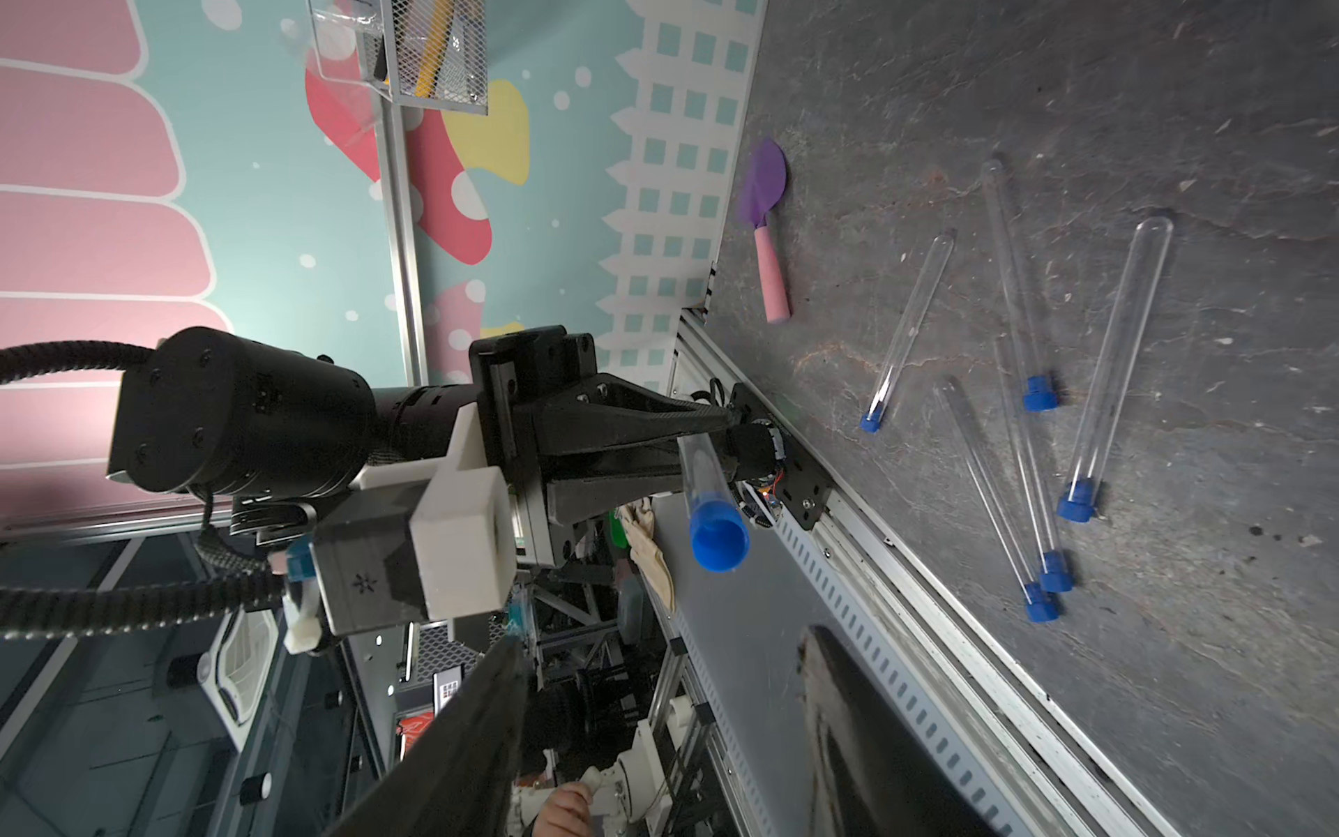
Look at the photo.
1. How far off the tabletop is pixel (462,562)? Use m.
Approximately 0.348 meters.
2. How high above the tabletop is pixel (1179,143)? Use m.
Approximately 0.000 meters.
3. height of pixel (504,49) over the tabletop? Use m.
Approximately 0.285 meters.
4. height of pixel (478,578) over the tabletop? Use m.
Approximately 0.345 meters.
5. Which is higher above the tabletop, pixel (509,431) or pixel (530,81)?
Pixel (509,431).
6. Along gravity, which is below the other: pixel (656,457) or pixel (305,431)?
Pixel (656,457).
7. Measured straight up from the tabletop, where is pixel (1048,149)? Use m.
Approximately 0.000 meters.
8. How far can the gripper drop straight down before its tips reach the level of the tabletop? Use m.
Approximately 0.311 meters.
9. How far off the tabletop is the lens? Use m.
Approximately 0.345 meters.
